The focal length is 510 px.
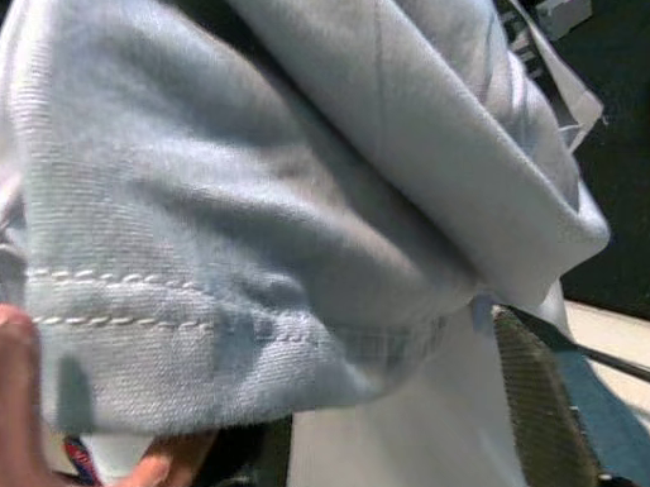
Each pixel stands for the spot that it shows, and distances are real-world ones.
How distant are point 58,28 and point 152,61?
1.3cm

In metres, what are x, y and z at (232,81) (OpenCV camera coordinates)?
(-0.017, -0.031, 0.099)

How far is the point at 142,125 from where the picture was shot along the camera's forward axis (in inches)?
3.25

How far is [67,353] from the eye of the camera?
7.0 cm

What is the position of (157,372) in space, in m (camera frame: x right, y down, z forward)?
(-0.023, 0.018, 0.070)

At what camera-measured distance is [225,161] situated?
0.092 meters

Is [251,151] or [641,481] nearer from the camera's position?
[641,481]

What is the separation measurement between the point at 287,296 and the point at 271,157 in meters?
0.028

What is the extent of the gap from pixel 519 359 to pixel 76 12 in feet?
0.313

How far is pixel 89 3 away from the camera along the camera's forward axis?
83 mm

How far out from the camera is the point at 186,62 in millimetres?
88

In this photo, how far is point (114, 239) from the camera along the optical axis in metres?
0.073

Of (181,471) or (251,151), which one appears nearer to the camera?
(181,471)

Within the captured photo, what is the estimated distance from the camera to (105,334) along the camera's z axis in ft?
0.231

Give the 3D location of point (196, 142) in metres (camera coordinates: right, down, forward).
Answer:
(-0.022, -0.017, 0.089)

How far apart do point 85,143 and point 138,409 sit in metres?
0.039

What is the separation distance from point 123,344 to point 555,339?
0.233 ft

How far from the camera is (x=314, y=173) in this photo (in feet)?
0.344

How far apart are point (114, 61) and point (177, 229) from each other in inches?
1.15

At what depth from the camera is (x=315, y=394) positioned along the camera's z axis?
85 millimetres
